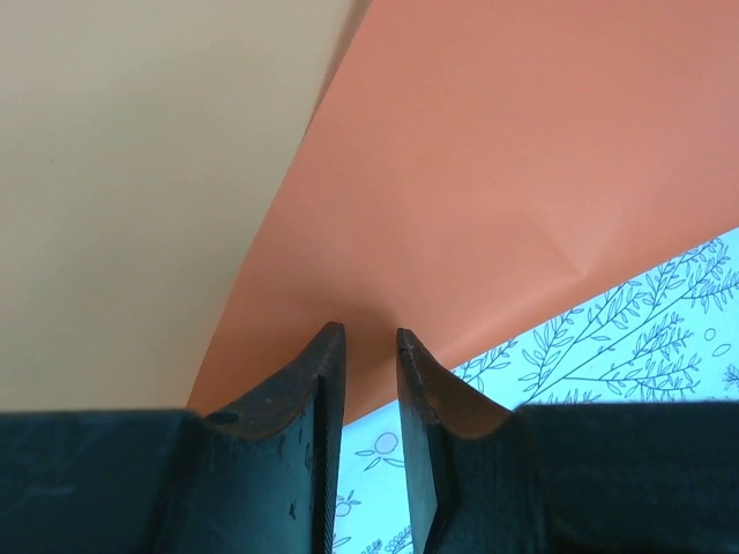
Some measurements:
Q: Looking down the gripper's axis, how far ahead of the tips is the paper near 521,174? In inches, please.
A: 2.2 in
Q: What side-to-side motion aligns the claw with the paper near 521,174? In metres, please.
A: right by 0.056 m
